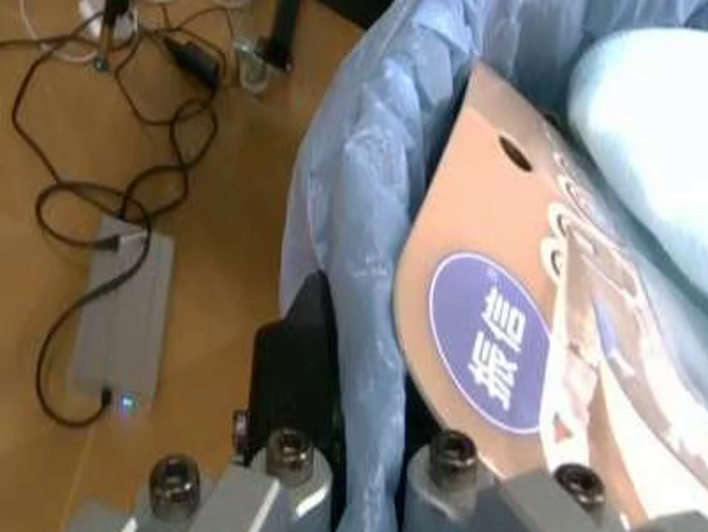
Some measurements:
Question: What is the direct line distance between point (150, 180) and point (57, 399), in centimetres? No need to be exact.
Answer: 40

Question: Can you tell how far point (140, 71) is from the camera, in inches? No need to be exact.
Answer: 49

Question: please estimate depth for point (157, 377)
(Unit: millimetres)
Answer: 924

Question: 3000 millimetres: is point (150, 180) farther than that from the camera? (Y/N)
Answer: N

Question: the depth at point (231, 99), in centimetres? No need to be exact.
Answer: 134

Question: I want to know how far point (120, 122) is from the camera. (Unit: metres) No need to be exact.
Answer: 1.14

